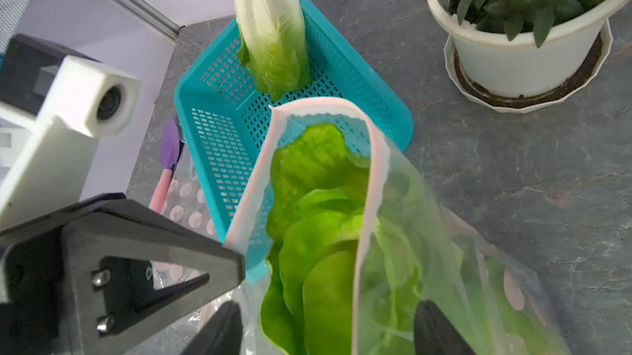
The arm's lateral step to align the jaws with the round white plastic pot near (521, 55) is 17 cm to the right.
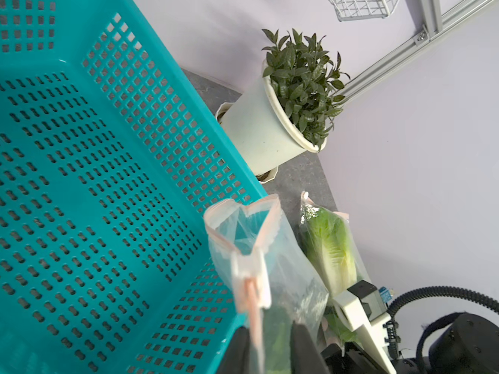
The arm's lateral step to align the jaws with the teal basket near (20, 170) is 23 cm to the left.
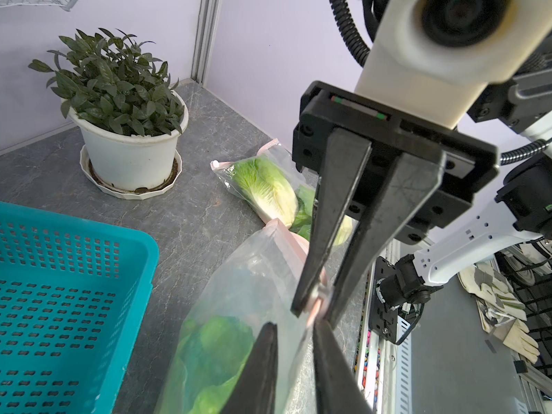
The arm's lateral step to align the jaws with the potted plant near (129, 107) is 24 cm to the left.
